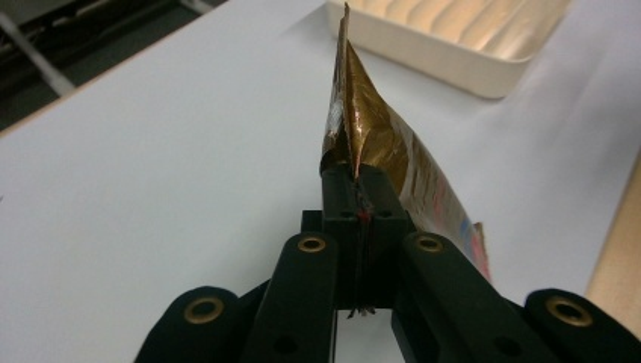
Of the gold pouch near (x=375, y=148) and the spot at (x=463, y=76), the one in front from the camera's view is the gold pouch near (x=375, y=148).
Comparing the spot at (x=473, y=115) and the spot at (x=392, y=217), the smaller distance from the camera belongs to the spot at (x=392, y=217).
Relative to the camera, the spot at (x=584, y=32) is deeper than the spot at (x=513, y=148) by 8.4 centimeters.
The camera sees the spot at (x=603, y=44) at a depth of 35.4 centimeters.
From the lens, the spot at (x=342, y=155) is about 12.5 centimeters away.
